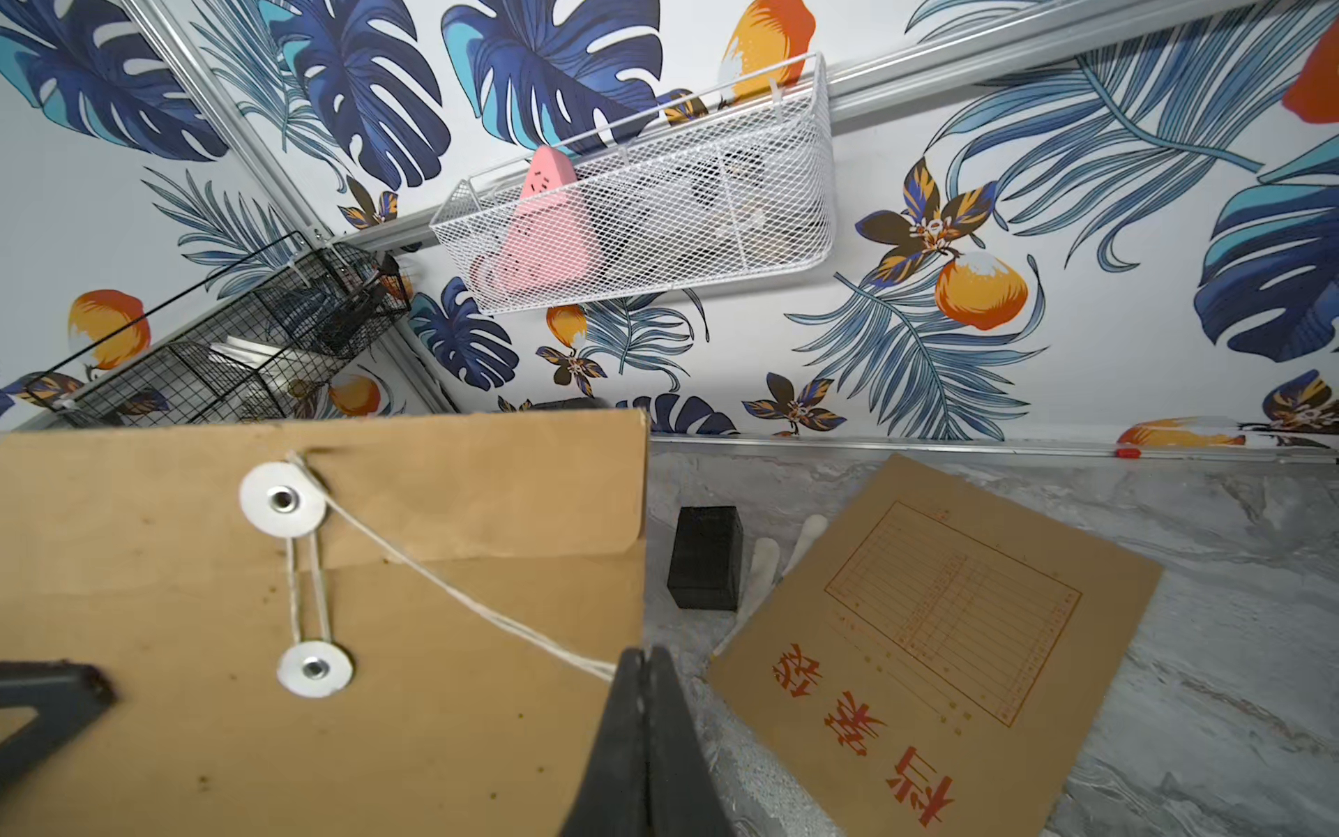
Checking: how far is the small black box from my camera right now?
A: 1.052 meters
B: 0.542 meters
C: 0.144 meters
D: 0.279 meters
-> B: 0.542 meters
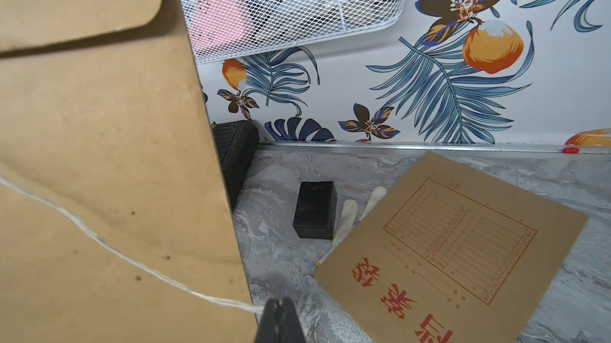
Checking: how far is the small black box at x=314, y=219 from my camera right now?
A: 0.485 meters
B: 1.212 meters
C: 1.917 meters
D: 0.767 meters
-> A: 0.485 meters
